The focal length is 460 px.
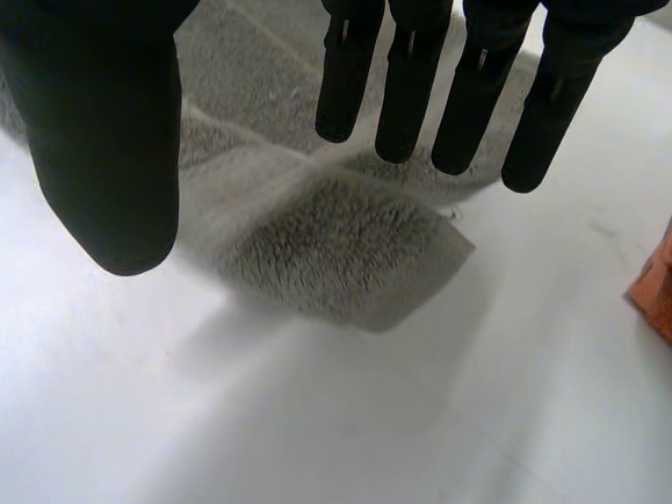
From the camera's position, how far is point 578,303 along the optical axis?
223 mm

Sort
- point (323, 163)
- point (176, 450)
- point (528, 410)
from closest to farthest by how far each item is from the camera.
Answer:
point (176, 450) < point (528, 410) < point (323, 163)

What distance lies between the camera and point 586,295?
227 mm

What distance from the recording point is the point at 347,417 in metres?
0.166

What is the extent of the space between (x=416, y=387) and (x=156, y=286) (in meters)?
0.109

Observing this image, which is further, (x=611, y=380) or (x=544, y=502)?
(x=611, y=380)

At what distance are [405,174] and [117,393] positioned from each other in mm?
171

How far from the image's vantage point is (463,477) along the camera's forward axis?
0.161 meters

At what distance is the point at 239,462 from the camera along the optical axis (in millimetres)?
150

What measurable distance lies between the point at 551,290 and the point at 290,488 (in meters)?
0.154

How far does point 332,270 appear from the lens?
0.660 ft

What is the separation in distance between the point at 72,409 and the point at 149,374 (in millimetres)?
25

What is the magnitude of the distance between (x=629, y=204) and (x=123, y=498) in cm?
30.3

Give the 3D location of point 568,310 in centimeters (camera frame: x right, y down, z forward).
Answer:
(11.2, 2.8, 21.8)

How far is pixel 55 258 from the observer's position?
17.7cm

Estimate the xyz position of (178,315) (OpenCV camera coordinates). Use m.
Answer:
(-0.060, 0.024, 0.175)

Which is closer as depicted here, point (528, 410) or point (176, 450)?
point (176, 450)

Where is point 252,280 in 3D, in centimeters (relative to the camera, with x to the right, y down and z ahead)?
(-3.4, 1.2, 18.9)

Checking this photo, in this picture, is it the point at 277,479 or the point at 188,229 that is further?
the point at 188,229

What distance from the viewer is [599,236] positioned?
256 millimetres

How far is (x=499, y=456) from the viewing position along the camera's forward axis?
16.9cm

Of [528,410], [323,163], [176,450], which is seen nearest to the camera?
[176,450]

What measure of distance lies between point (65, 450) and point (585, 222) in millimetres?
269
